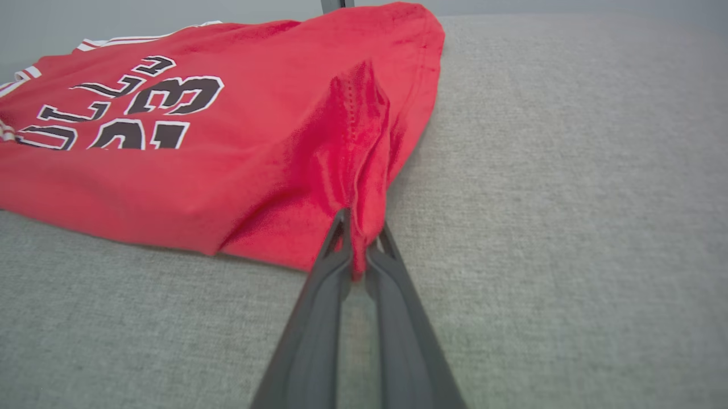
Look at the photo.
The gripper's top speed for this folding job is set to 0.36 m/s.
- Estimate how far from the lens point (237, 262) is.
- ~12.1 centimetres.
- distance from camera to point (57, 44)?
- ~63.3 centimetres.
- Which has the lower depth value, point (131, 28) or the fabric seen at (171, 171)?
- The fabric seen at (171, 171).
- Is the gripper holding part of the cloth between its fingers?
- Yes, it is.
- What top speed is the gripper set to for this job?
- 0.36 m/s
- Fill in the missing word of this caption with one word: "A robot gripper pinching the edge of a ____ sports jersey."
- Red
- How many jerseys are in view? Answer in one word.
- One
